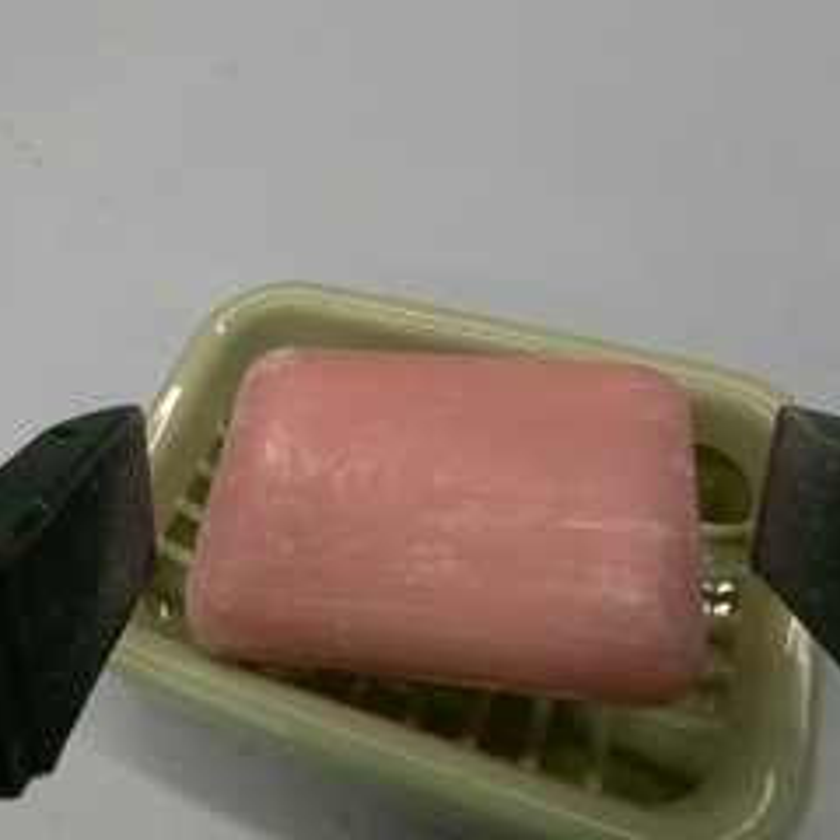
In the image, should the pale green soap dish near (523, 764) move up or down to reach the pink soap bar? Return JSON.
=> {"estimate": "up"}
Would the pink soap bar be too wide to fit between fingers spread 0.1 meters apart? Return JSON.
=> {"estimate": false}
